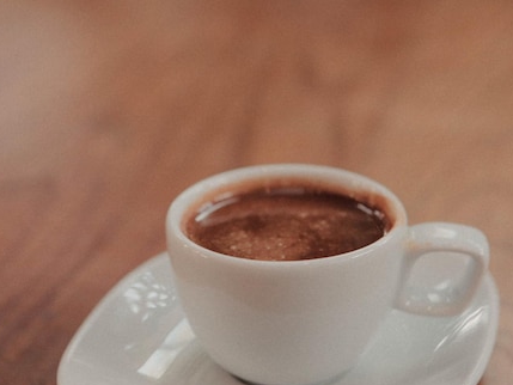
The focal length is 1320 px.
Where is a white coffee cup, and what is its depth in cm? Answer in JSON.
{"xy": [310, 293], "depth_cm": 37.0}
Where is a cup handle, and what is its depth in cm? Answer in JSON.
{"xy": [453, 287], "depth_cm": 41.1}
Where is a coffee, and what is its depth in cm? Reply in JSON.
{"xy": [286, 225], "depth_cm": 41.4}
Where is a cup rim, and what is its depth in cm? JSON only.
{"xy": [281, 172], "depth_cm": 43.5}
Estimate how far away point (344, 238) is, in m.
0.41
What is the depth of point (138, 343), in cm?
40.8
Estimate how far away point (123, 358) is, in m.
0.40
